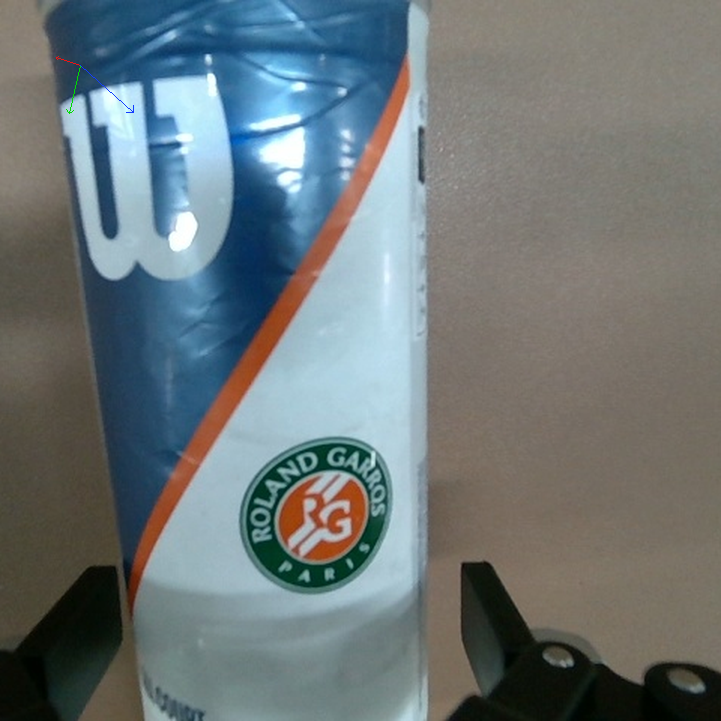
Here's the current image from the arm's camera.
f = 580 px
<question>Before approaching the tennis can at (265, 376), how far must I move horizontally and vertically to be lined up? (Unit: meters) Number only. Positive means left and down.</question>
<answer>0.000, -0.065</answer>
